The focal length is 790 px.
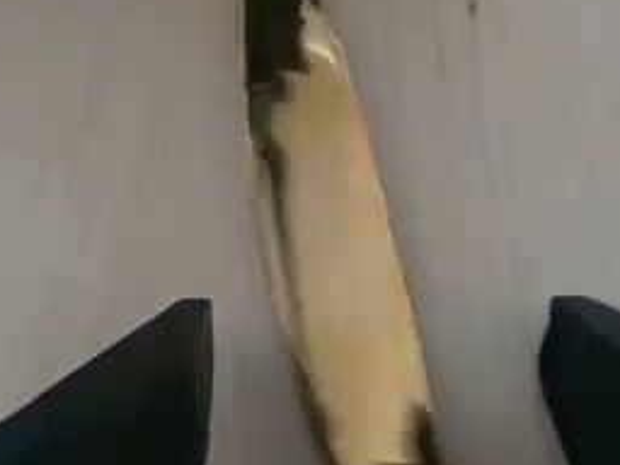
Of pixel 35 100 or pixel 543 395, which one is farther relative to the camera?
pixel 35 100

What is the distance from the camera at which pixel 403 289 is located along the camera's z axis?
10.4 cm

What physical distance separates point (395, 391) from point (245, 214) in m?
0.033

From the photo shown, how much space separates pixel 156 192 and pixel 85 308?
0.020 meters

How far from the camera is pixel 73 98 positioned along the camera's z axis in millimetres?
124

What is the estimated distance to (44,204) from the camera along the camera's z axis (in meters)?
0.120

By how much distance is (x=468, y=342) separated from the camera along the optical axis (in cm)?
10.2

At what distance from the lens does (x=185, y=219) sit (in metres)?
0.115

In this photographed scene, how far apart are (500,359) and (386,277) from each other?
1.8cm

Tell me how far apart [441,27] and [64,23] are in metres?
0.062

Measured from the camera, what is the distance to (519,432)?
0.097m

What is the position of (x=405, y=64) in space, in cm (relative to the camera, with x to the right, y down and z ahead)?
(1.4, -2.5, 11.6)

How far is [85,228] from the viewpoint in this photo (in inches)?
4.61

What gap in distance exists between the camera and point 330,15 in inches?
4.74

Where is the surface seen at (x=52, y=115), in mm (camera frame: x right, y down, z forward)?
(-41, -19, 124)

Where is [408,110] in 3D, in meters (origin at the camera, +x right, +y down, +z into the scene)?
(0.014, -0.018, 0.113)

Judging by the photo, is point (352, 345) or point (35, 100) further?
point (35, 100)

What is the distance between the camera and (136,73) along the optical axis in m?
0.124
